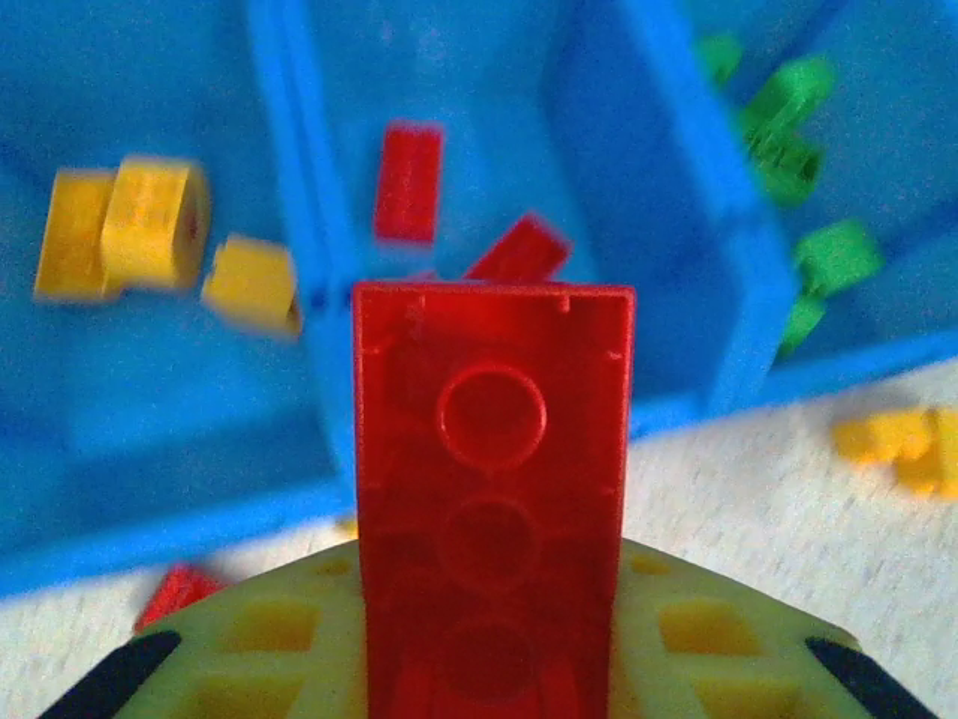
Operator: The yellow lego located at (157, 213): how wide? Reply in plain English.
Robot: Just about 5 centimeters.
Operator: I need to know which of the yellow brick located at (71, 276) and the red lego located at (494, 385) is farther from the camera. Reply in plain English.
Robot: The yellow brick is deeper.
Operator: what is distance of the green block located at (840, 255) to the camera
Reply in plain English.
Robot: Roughly 31 centimeters from the viewpoint.
